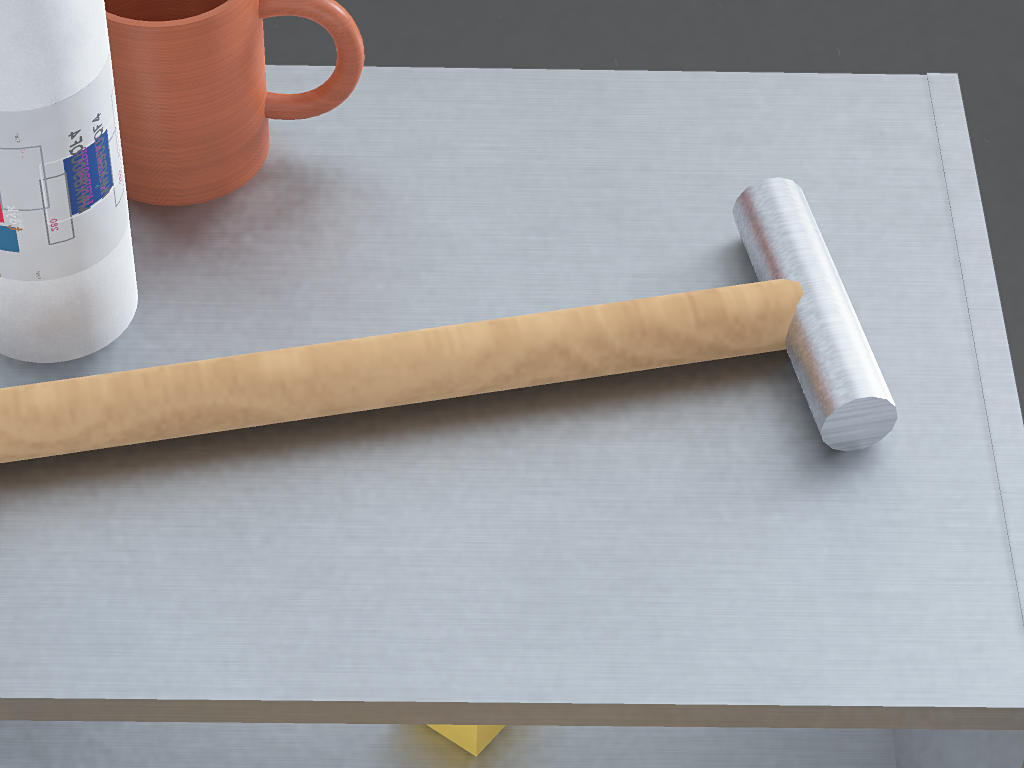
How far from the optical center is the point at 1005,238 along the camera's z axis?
8.348ft

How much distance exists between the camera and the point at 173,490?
2.846ft

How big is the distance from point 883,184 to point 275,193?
22.8cm

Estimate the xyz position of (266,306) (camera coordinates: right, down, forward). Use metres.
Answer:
(-0.087, -0.028, 0.927)

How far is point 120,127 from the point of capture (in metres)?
0.939

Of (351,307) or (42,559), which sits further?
(351,307)

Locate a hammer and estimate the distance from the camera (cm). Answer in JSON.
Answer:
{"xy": [501, 356], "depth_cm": 88.3}

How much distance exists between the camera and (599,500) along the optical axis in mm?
869

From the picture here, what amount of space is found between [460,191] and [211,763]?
0.268m

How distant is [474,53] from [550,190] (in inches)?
69.56

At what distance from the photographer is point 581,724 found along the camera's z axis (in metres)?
0.820

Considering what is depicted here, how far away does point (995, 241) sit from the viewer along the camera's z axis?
8.337 ft

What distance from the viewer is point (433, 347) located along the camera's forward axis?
2.889ft

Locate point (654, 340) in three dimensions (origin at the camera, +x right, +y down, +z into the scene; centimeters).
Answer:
(4.9, -1.5, 89.2)

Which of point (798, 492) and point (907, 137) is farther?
point (907, 137)

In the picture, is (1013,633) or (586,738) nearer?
(1013,633)

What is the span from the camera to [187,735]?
42.37 inches

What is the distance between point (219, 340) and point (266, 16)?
0.391 feet
